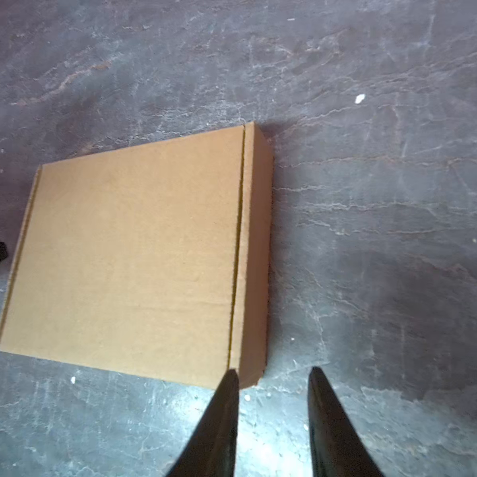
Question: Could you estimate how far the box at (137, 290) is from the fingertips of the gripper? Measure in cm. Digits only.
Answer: 10.9

